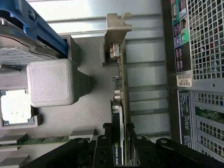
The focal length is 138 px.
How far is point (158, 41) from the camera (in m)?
0.229
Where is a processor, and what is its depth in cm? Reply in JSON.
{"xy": [15, 105], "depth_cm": 20.5}
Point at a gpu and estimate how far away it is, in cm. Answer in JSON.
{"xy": [121, 91], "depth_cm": 15.7}
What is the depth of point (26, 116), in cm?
20.6
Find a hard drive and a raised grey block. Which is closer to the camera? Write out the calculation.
Hard drive: pixel (14, 56), depth ≈ 14.5 cm
Raised grey block: pixel (51, 82), depth ≈ 8.4 cm
Compare the depths: 8.4 < 14.5
Closer to the camera: raised grey block
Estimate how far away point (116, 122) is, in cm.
14.2
